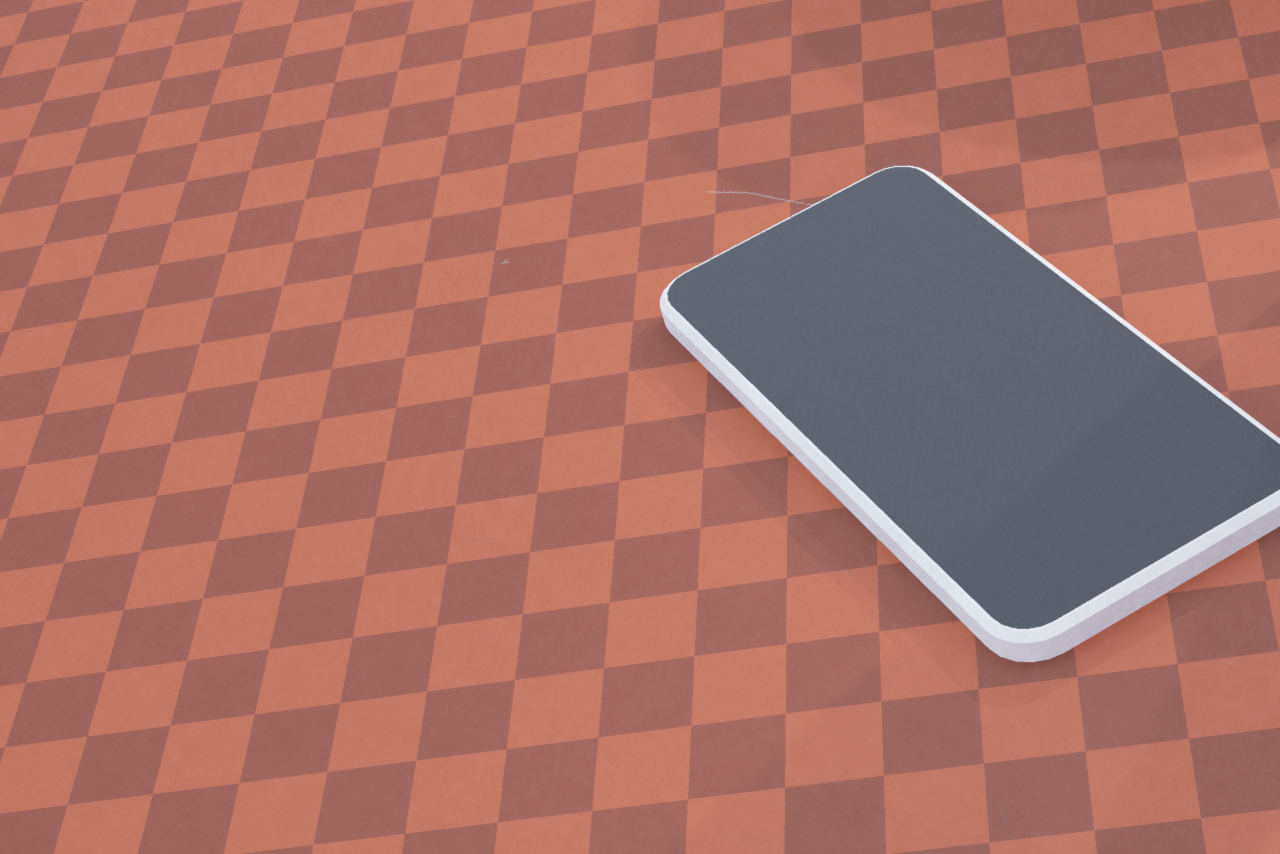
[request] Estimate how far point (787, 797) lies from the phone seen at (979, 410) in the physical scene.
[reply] 0.097 meters
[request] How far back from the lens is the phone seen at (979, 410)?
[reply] 0.502 meters
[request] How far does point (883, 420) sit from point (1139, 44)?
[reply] 0.147 meters
